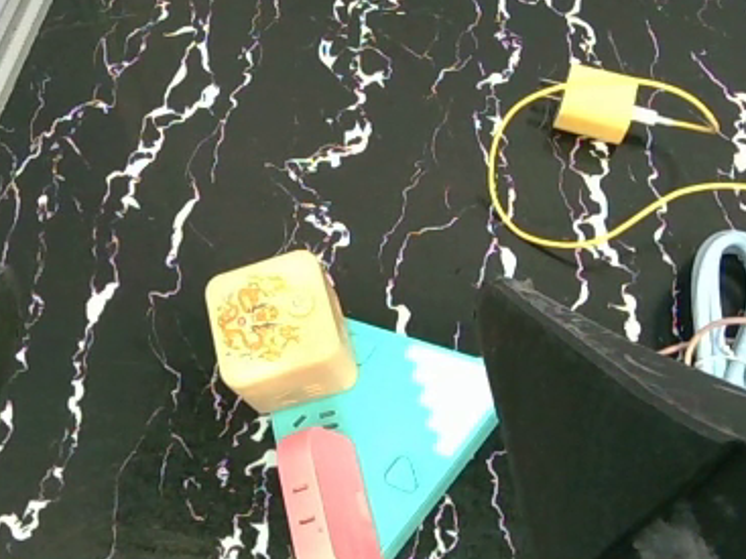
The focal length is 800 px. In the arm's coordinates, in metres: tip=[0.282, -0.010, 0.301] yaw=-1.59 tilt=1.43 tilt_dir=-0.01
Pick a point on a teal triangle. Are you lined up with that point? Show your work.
Teal triangle: at (421, 407)
Spot straight below the gripper: (287, 508)
Gap right in the picture ≈ 0.064 m
Gap up in the picture ≈ 0.053 m
Picture right, in the arm's axes = (cos(yaw), sin(yaw)) = (cos(-1.59), sin(-1.59)) = (-0.019, -1.000)
Picture up, in the arm's axes = (-sin(yaw), cos(yaw)) = (1.000, -0.019)
Move = gap right × picture right + gap up × picture up = 0.064 × (-0.019, -1.000) + 0.053 × (1.000, -0.019) = (0.052, -0.065) m
Target = tip + move = (0.282, -0.010) + (0.052, -0.065) = (0.334, -0.075) m
Distance to move = √(0.052² + (-0.065)²) = 0.083 m
Lined up (within 0.02 m)? 0.083 ≥ 0.02, so no
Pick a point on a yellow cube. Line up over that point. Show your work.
Yellow cube: at (275, 330)
Spot straight below the gripper: (287, 508)
Gap right in the picture ≈ -0.004 m
Gap up in the picture ≈ 0.075 m
Picture right, in the arm's axes = (cos(yaw), sin(yaw)) = (cos(-1.59), sin(-1.59)) = (-0.019, -1.000)
Picture up, in the arm's axes = (-sin(yaw), cos(yaw)) = (1.000, -0.019)
Move = gap right × picture right + gap up × picture up = -0.004 × (-0.019, -1.000) + 0.075 × (1.000, -0.019) = (0.075, 0.003) m
Target = tip + move = (0.282, -0.010) + (0.075, 0.003) = (0.357, -0.007) m
Distance to move = √(0.075² + 0.003²) = 0.075 m
Lined up already (within 0.02 m)? 0.075 ≥ 0.02, so no
